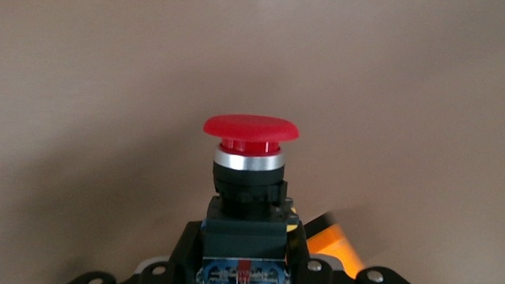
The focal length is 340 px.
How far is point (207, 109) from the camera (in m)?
0.407
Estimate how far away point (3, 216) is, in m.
0.422
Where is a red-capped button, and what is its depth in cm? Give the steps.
Position in the image: (248, 134)
Endpoints: (205, 131), (294, 139)
Apparent size = √((294 - 205)² + (139 - 131)²) = 89 px
Real size ≈ 3.6 cm
Distance from the camera = focal length · real size / apparent size = 340 · 3.6 / 89 = 13.8 cm
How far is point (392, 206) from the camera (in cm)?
45.3
